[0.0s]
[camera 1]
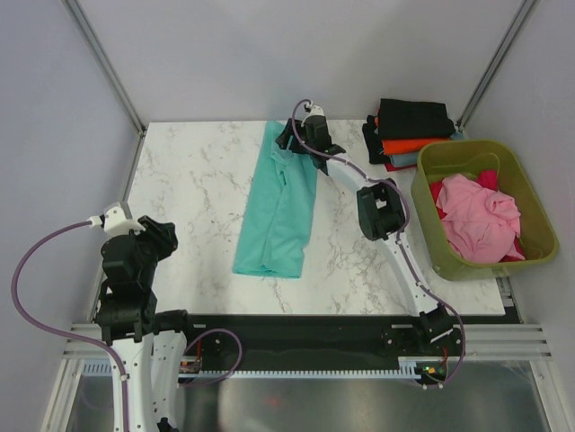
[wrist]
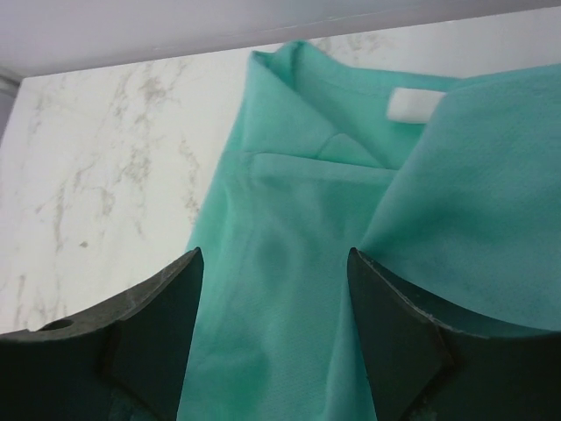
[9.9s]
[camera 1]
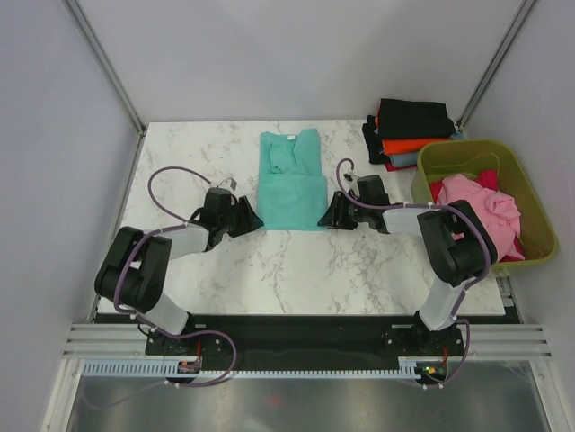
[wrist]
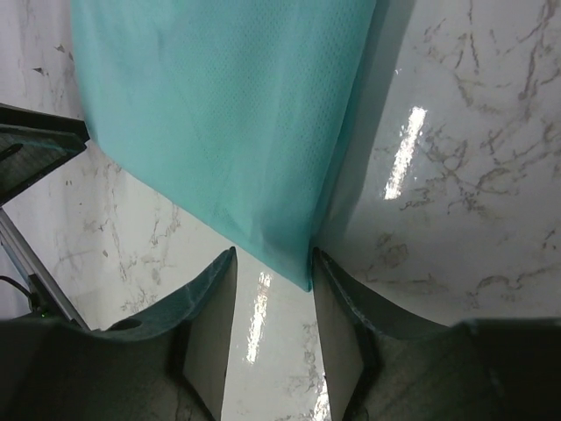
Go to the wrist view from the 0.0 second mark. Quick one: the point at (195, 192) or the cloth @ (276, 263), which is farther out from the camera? I'd go with the point at (195, 192).
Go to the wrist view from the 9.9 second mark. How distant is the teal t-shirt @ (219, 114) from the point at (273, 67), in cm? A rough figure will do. roughly 4 cm
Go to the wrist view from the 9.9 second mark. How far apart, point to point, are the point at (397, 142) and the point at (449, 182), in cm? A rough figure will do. Roughly 2 cm.
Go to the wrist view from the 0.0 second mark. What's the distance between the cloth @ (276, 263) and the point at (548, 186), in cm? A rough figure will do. My estimate is 11 cm.
